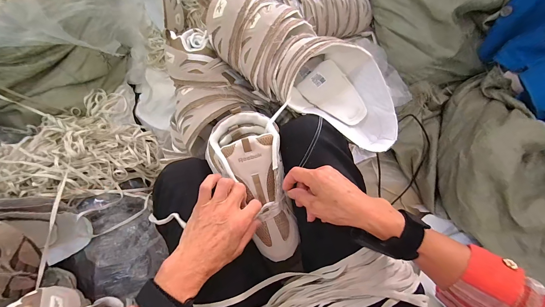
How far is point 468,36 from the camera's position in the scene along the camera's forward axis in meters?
0.756

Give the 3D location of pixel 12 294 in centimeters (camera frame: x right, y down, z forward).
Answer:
(-49.5, 26.8, 46.8)

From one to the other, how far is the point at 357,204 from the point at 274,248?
0.537ft

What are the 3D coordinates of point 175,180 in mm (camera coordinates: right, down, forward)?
(-147, 40, 374)

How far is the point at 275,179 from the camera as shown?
38.3cm

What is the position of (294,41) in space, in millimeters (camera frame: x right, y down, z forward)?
(41, -204, 448)

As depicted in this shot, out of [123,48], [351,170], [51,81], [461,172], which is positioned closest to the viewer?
[351,170]

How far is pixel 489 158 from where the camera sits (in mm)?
577

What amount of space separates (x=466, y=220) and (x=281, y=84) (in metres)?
0.611

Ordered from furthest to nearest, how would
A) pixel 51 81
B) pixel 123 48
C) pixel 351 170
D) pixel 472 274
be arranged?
pixel 123 48 > pixel 51 81 > pixel 351 170 > pixel 472 274

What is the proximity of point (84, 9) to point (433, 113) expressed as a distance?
1.154 meters

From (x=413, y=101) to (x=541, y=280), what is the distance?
0.556 meters

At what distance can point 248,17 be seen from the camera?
440mm

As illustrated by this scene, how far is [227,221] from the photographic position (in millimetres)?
306

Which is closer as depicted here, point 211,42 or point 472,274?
point 472,274

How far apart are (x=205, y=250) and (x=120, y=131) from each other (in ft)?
2.093

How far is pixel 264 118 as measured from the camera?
16.26 inches

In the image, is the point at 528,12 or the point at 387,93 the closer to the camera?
the point at 387,93

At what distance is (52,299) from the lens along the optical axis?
416 mm

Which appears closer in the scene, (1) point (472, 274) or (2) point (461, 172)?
(1) point (472, 274)

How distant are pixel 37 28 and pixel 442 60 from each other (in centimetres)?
118.7

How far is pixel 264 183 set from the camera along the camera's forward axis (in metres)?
0.380

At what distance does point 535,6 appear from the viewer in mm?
665
